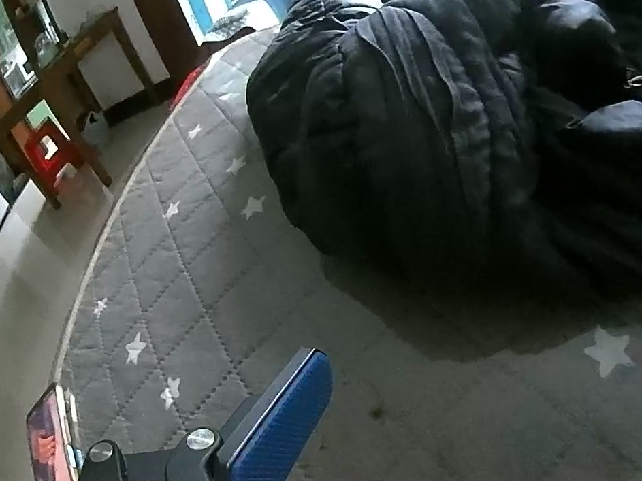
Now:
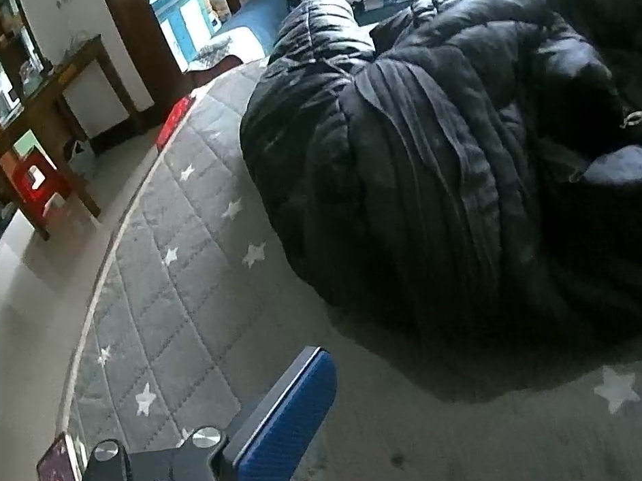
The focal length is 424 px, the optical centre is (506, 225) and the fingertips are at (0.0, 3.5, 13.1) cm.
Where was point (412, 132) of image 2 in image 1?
[407, 69]
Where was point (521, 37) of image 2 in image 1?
out of view
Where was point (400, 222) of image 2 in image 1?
[390, 158]
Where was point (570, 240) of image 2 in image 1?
[566, 191]
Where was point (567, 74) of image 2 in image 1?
[568, 27]
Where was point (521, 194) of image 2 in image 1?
[514, 136]
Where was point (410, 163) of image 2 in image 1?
[401, 98]
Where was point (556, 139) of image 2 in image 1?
[555, 89]
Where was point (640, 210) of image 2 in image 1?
[639, 161]
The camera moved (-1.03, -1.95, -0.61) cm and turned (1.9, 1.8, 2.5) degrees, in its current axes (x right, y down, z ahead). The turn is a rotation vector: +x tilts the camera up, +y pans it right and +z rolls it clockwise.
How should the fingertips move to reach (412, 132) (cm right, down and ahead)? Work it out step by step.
Match in image 1: (407, 69)
Lens distortion: too large to triangulate
Depth ≈ 18.3 cm
Right of the camera ≈ -4.2 cm
Down from the camera ≈ -4.2 cm
From the fingertips = (right, down, depth) - fingertips = (-4.2, -4.2, 18.3) - (0.0, 3.5, 13.1) = (-4.2, -7.7, 5.2) cm
Between the fingers? no
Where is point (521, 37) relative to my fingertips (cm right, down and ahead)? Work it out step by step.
Match in image 1: out of view, so can't triangulate
Depth ≈ 23.5 cm
Right of the camera ≈ 0.9 cm
Down from the camera ≈ -11.2 cm
From the fingertips = (right, down, depth) - fingertips = (0.9, -11.2, 23.5) - (0.0, 3.5, 13.1) = (0.9, -14.7, 10.4) cm
Between the fingers? no
